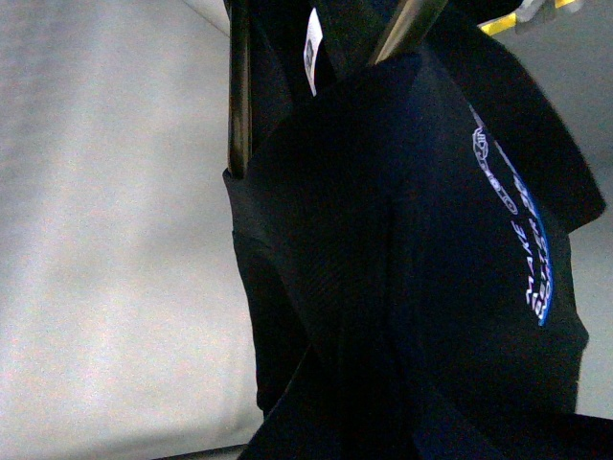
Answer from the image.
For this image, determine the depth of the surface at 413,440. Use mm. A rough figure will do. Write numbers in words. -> Fifty-seven millimetres.
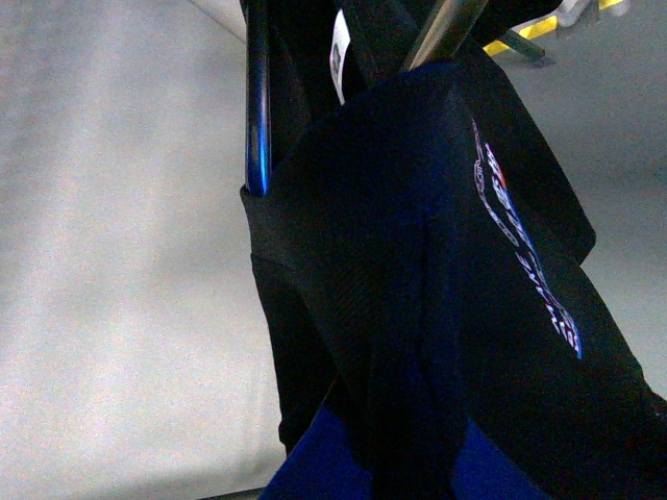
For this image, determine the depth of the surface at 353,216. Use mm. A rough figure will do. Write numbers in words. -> Sixty-nine millimetres.
